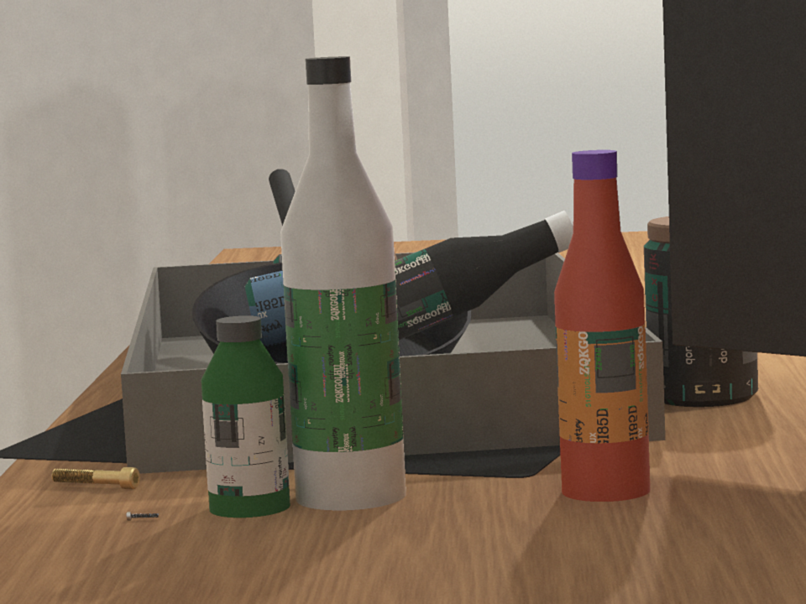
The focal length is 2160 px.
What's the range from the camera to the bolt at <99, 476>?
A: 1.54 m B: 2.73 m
A: 1.54 m
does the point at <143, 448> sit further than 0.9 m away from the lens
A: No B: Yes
B: Yes
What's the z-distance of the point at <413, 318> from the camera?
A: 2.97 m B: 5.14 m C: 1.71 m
C: 1.71 m
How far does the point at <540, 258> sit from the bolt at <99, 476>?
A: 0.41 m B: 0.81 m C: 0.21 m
A: 0.41 m
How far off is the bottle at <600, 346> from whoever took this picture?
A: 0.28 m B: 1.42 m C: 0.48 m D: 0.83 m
B: 1.42 m
